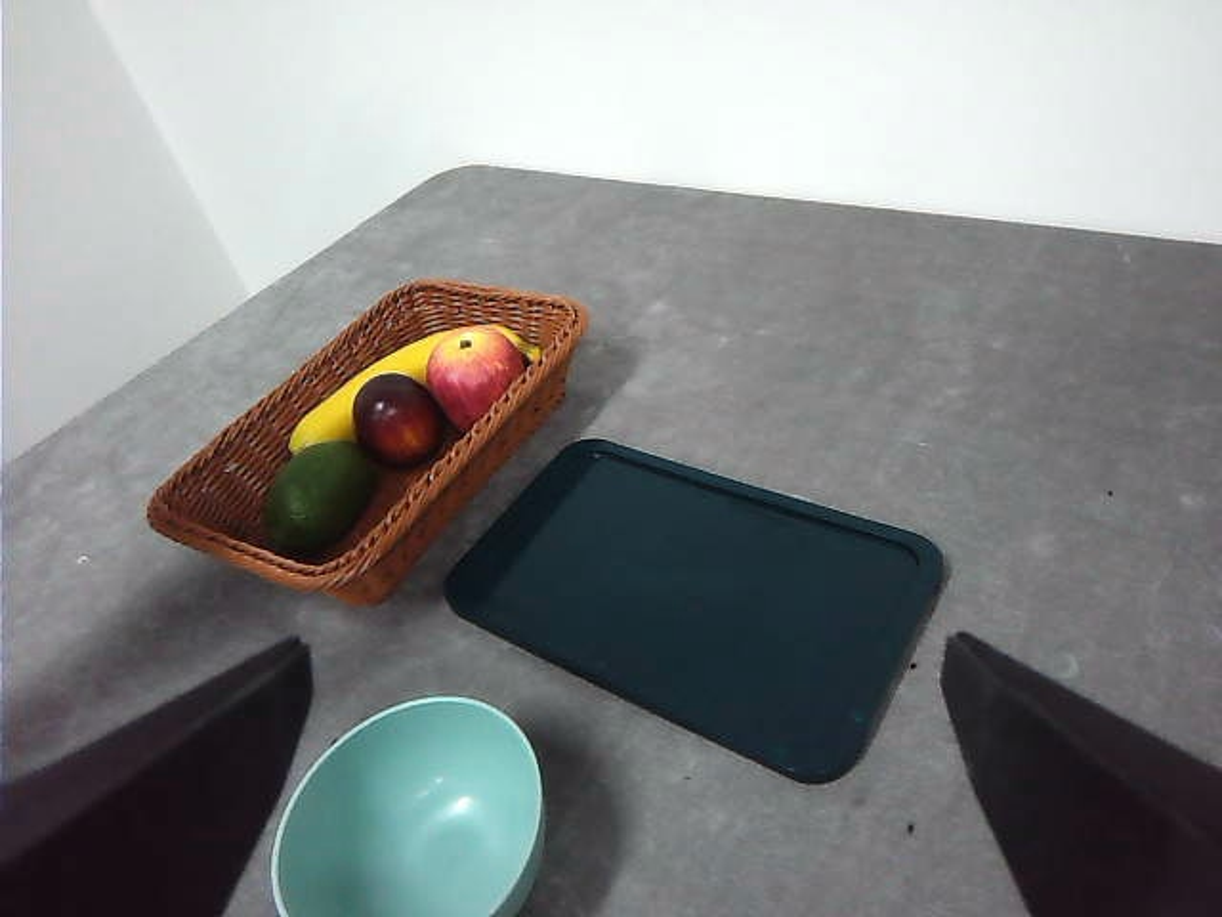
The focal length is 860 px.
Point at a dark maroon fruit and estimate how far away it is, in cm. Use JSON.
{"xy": [398, 419], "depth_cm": 58.4}
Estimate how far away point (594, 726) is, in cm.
45.1
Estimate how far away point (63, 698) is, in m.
0.531
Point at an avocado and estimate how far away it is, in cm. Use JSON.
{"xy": [319, 493], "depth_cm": 55.6}
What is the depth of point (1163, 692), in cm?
40.8
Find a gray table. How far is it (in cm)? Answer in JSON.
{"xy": [1070, 383], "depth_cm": 57.2}
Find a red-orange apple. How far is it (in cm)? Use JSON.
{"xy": [480, 373], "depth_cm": 58.9}
